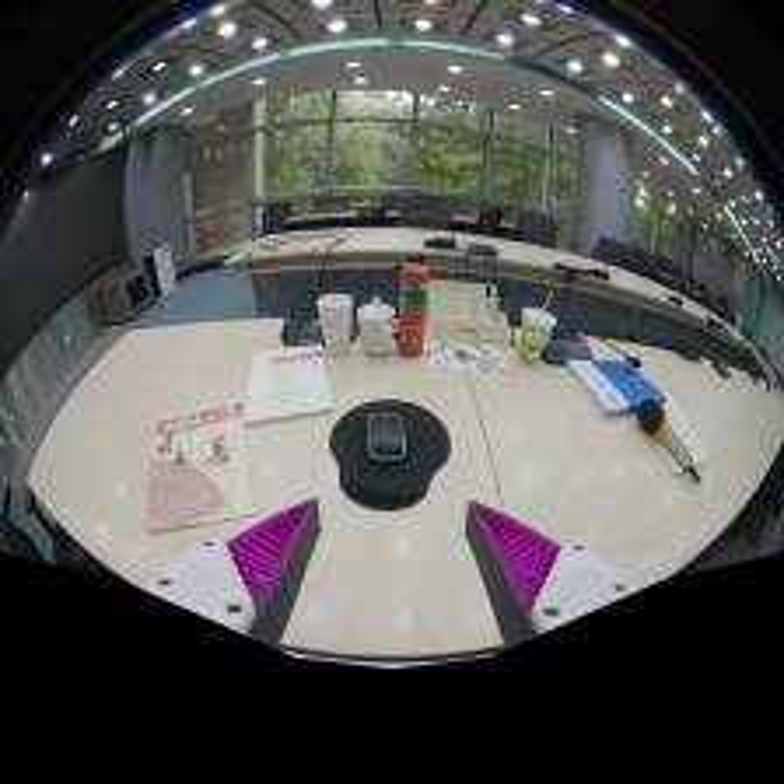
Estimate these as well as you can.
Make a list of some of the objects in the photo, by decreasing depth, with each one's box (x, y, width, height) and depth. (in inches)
1. beige box: [430, 280, 81, 63], 32.8 in
2. colorful sticker sheet: [424, 340, 84, 31], 30.2 in
3. white lidded mug: [357, 294, 39, 63], 26.8 in
4. white paper cup: [522, 308, 34, 56], 26.2 in
5. white lidded mug: [315, 294, 39, 63], 26.2 in
6. white booklet: [245, 343, 87, 81], 25.8 in
7. blue book: [567, 360, 98, 53], 25.6 in
8. red bottle: [399, 262, 31, 95], 25.0 in
9. magazine with fan: [147, 402, 109, 130], 18.4 in
10. black mouse pad: [329, 399, 123, 112], 17.6 in

